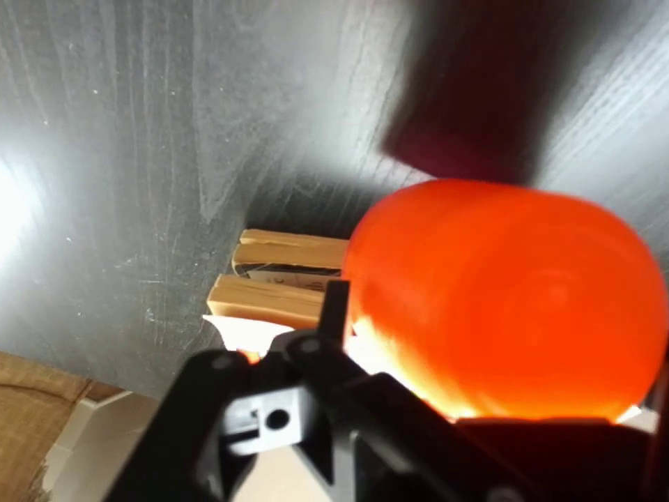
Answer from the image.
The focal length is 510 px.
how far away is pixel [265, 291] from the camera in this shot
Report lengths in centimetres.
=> 23.6 cm.
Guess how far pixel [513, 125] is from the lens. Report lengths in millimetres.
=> 184 mm.
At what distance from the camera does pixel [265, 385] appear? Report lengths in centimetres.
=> 11.4 cm.
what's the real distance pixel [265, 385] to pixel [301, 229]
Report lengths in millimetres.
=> 147 mm.
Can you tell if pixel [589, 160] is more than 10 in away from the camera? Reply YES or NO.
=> NO.
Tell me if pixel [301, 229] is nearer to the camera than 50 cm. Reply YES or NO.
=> YES.
